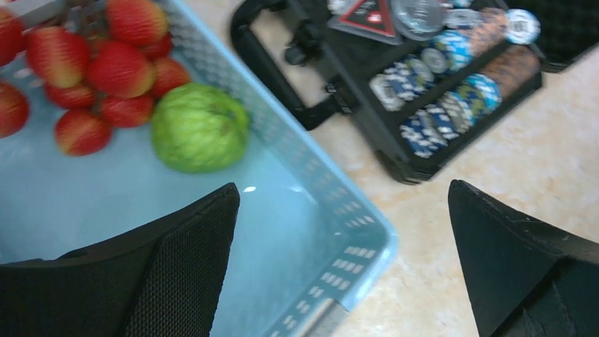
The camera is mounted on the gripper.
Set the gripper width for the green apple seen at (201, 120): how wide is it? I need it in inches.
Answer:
3 inches
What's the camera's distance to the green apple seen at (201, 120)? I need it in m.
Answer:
0.25 metres
